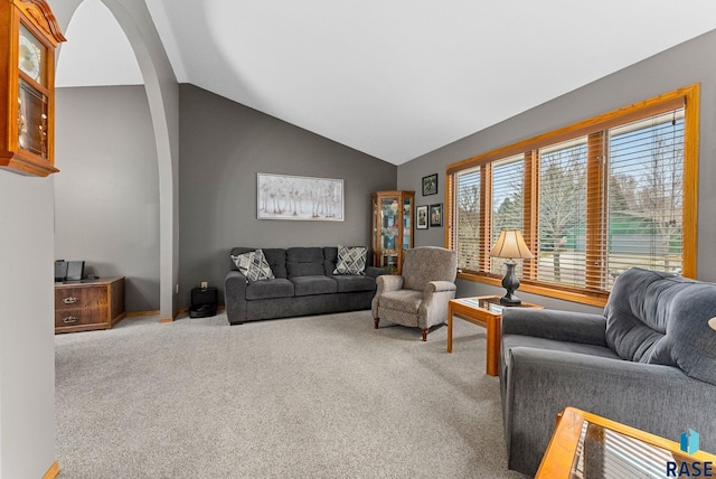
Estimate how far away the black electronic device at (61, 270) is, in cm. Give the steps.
Opposite edges: (60, 259), (60, 281)
Real span ≈ 25.8 cm
Span in pixels = 281 - 259 = 22 px
Focal length ≈ 310 px
Depth = focal length · real span / span in pixels = 310 · 25.8 / 22 = 363.5 cm
